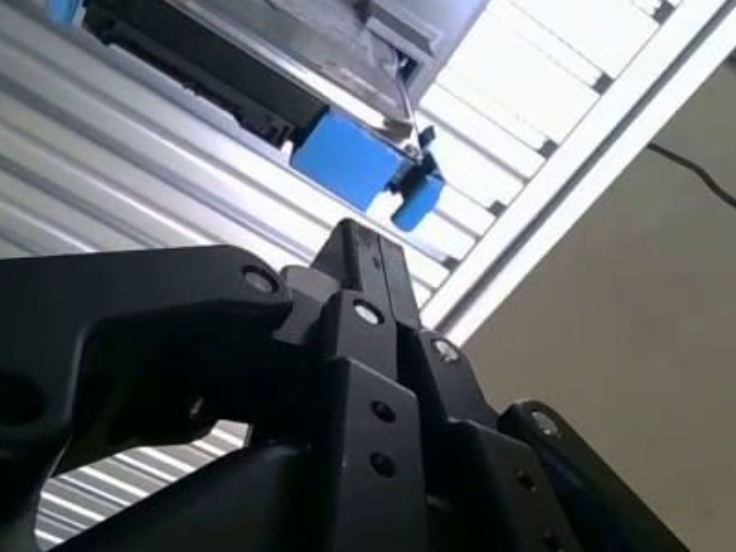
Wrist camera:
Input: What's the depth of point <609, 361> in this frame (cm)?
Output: about 145.3 centimeters
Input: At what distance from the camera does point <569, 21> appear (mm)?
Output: about 341 millimeters
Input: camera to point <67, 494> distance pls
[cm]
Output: about 49.5 centimeters
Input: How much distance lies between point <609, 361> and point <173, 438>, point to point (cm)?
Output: about 145.0 centimeters
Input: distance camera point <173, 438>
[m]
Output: about 0.101 meters
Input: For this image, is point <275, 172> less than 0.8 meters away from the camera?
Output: yep
